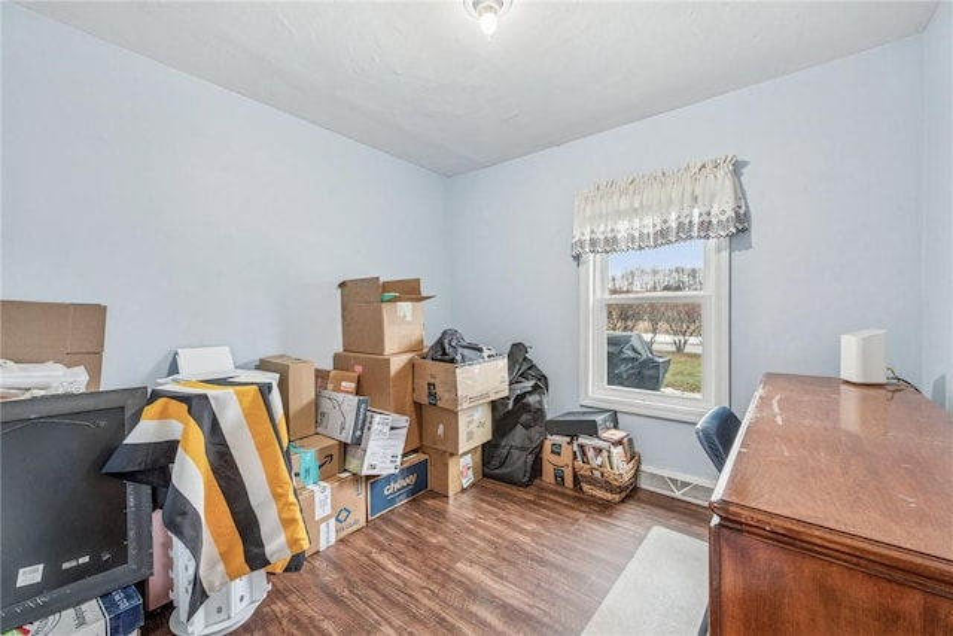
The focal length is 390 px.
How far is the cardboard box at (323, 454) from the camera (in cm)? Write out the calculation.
Opposite edges: (308, 435), (339, 473)
Real span ≈ 26.9 cm
Span in the image = √((339 - 308)² + (473 - 435)²) = 49 px
Distance from the camera = focal length · real span / span in the image = 390 · 26.9 / 49 = 214.1 cm
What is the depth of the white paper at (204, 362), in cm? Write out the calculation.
Opposite edges: (176, 362), (233, 357)
Real span ≈ 29.3 cm
Span in the image = √((233 - 176)² + (362 - 357)²) = 57 px
Distance from the camera = focal length · real span / span in the image = 390 · 29.3 / 57 = 200.5 cm
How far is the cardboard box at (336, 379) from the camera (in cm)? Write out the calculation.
Opposite edges: (315, 379), (357, 383)
Real span ≈ 27.6 cm
Span in the image = √((357 - 315)² + (383 - 379)²) = 42 px
Distance from the camera = focal length · real span / span in the image = 390 · 27.6 / 42 = 256.3 cm
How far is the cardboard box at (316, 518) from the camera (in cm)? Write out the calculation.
Opposite edges: (311, 485), (320, 550)
Real span ≈ 33.4 cm
Span in the image = √((320 - 311)² + (550 - 485)²) = 66 px
Distance from the camera = focal length · real span / span in the image = 390 · 33.4 / 66 = 197.4 cm
